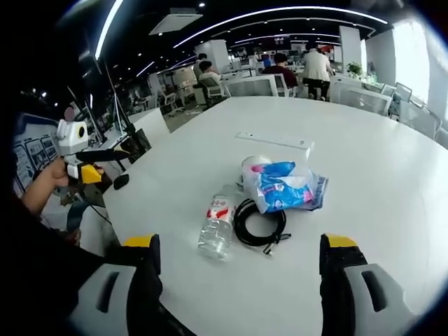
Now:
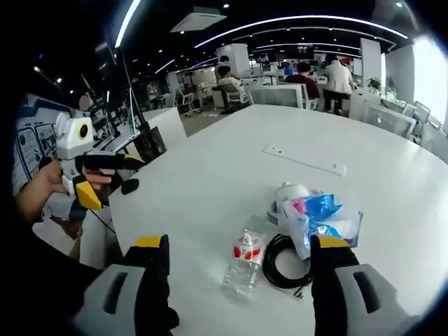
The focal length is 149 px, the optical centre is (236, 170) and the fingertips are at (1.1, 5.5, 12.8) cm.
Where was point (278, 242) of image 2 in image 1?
[247, 207]
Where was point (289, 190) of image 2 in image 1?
[251, 160]
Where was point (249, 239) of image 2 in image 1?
[218, 202]
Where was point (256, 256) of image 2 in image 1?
[225, 215]
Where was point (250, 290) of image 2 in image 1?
[223, 250]
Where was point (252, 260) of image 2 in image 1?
[221, 218]
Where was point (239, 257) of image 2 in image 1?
[210, 217]
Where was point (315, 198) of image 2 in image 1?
[274, 164]
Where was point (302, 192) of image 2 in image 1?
[263, 161]
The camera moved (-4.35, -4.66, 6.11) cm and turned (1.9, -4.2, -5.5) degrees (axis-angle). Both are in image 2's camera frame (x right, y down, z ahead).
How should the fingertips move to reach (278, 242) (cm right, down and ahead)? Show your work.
Match in image 1: (247, 207)
Lens distortion: too large to triangulate
Estimated depth ≈ 26.1 cm
Right of the camera ≈ 8.2 cm
Down from the camera ≈ 14.1 cm
Offset = (right, down, depth) − fingertips = (8.2, 14.1, 26.1) − (1.1, 5.5, 12.8) = (7.1, 8.6, 13.3) cm
Would closing now pinch that exact spot? no
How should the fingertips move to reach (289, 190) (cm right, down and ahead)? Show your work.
Match in image 1: (251, 160)
Lens distortion: too large to triangulate
Estimated depth ≈ 27.5 cm
Right of the camera ≈ 10.3 cm
Down from the camera ≈ 3.9 cm
Offset = (right, down, depth) − fingertips = (10.3, 3.9, 27.5) − (1.1, 5.5, 12.8) = (9.2, -1.6, 14.7) cm
Would closing now pinch that exact spot? no
